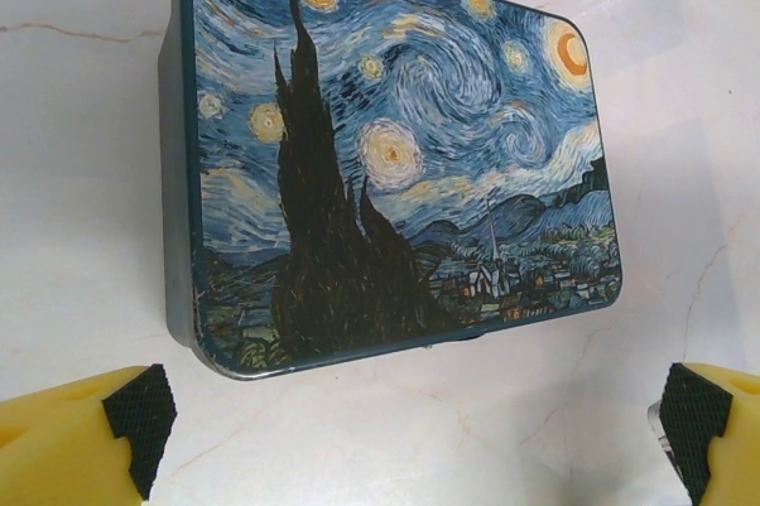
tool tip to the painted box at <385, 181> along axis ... 7.5 centimetres
